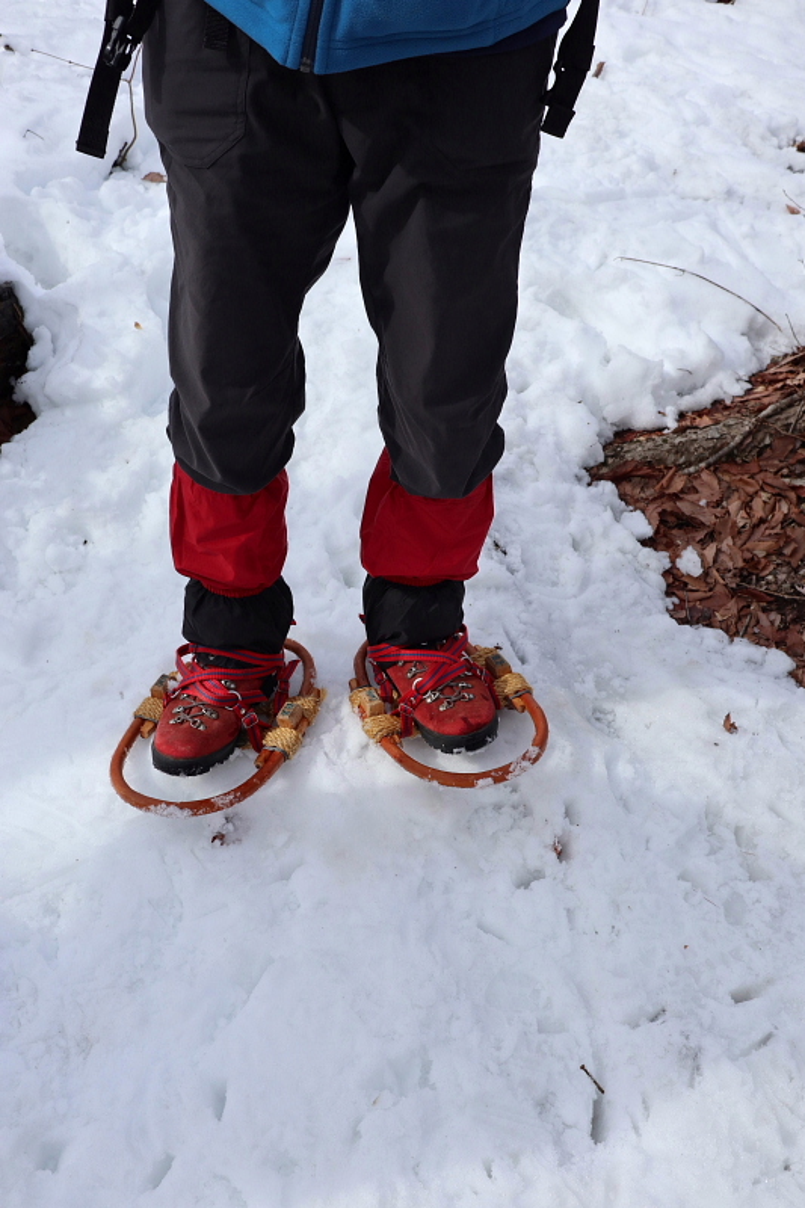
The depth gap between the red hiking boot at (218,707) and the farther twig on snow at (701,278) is 25.2 inches.
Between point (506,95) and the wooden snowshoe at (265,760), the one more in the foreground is point (506,95).
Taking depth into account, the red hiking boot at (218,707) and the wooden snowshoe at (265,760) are 3.6 inches apart.
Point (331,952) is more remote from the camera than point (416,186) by 7.3 inches.
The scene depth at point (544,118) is 39.2 inches.
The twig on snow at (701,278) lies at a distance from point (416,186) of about 44.3 inches.
